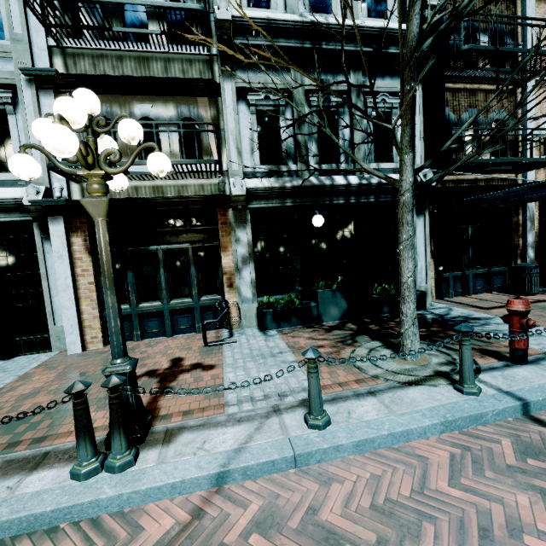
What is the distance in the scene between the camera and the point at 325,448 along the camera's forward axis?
2654mm

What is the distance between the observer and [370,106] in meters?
7.39

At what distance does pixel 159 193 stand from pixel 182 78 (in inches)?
109

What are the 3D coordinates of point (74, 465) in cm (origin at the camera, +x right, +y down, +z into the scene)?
(-186, 180, 256)

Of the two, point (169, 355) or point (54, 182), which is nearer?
point (169, 355)

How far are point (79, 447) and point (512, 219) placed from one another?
11.8 meters

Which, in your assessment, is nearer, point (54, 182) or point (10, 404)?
point (10, 404)

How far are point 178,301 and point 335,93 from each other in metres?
5.63

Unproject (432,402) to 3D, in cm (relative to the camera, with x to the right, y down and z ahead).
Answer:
(189, 154, 325)

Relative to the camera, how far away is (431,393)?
3.43 meters

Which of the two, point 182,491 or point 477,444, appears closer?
point 182,491

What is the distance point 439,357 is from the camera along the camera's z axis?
4430 mm

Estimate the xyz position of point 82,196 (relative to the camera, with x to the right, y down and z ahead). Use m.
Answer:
(-4.52, -1.81, 6.48)

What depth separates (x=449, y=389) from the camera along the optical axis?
349 centimetres

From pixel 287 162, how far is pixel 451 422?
634 centimetres

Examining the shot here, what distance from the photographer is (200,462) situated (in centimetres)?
258

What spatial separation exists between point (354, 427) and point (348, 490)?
0.64m

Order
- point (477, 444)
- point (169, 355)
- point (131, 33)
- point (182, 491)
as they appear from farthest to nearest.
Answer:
point (131, 33) → point (169, 355) → point (477, 444) → point (182, 491)

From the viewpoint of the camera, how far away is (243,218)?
685cm

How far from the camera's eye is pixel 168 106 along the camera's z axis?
6.70 metres

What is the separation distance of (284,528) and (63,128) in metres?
3.52

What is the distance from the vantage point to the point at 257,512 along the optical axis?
221cm

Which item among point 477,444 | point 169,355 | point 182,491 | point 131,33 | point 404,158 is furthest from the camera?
point 131,33
